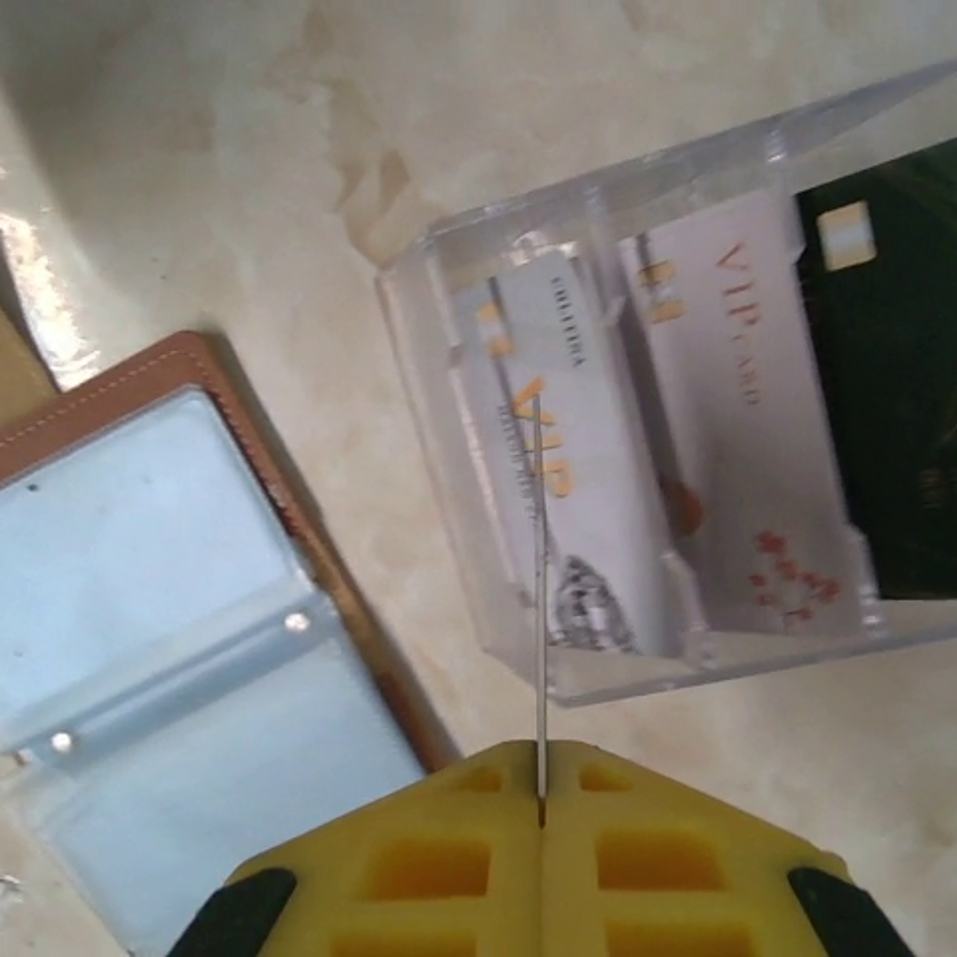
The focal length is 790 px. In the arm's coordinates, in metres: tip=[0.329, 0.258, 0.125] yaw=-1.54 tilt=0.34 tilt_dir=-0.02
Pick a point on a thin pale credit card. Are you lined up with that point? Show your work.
Thin pale credit card: pixel (587, 529)
Where the gripper would land: (534, 591)
Offset right in the picture ≈ 0.012 m
Offset up in the picture ≈ 0.017 m
Picture right, in the arm's axes = (cos(yaw), sin(yaw)) = (cos(-1.54), sin(-1.54)) = (0.031, -1.000)
Picture up, in the arm's axes = (-sin(yaw), cos(yaw)) = (1.000, 0.031)
Move = offset right × picture right + offset up × picture up = 0.012 × (0.031, -1.000) + 0.017 × (1.000, 0.031) = (0.017, -0.011) m
Goal = tip + move = (0.329, 0.258) + (0.017, -0.011) = (0.346, 0.247) m
Length of the move = √(0.017² + (-0.011)²) = 0.02025 m
Lined up (within 0.02 m)? 0.02025 ≥ 0.02, so no
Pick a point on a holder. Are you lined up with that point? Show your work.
Holder: pixel (122, 601)
Where the gripper would land: (534, 591)
Offset right in the picture ≈ -0.103 m
Offset up in the picture ≈ -0.006 m
Picture right, in the arm's axes = (cos(yaw), sin(yaw)) = (cos(-1.54), sin(-1.54)) = (0.031, -1.000)
Picture up, in the arm's axes = (-sin(yaw), cos(yaw)) = (1.000, 0.031)
Move = offset right × picture right + offset up × picture up = -0.103 × (0.031, -1.000) + (-0.006) × (1.000, 0.031) = (-0.009, 0.103) m
Goal = tip + move = (0.329, 0.258) + (-0.009, 0.103) = (0.320, 0.361) m
Length of the move = √((-0.009)² + 0.103²) = 0.103 m
Lined up (within 0.02 m)? 0.103 ≥ 0.02, so no
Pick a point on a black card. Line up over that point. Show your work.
Black card: pixel (928, 377)
Where the gripper would land: (534, 591)
Offset right in the picture ≈ 0.074 m
Offset up in the picture ≈ 0.050 m
Picture right, in the arm's axes = (cos(yaw), sin(yaw)) = (cos(-1.54), sin(-1.54)) = (0.031, -1.000)
Picture up, in the arm's axes = (-sin(yaw), cos(yaw)) = (1.000, 0.031)
Move = offset right × picture right + offset up × picture up = 0.074 × (0.031, -1.000) + 0.050 × (1.000, 0.031) = (0.052, -0.072) m
Goal = tip + move = (0.329, 0.258) + (0.052, -0.072) = (0.381, 0.186) m
Length of the move = √(0.052² + (-0.072)²) = 0.089 m
Lined up before moving (within 0.02 m)? 0.089 ≥ 0.02, so no
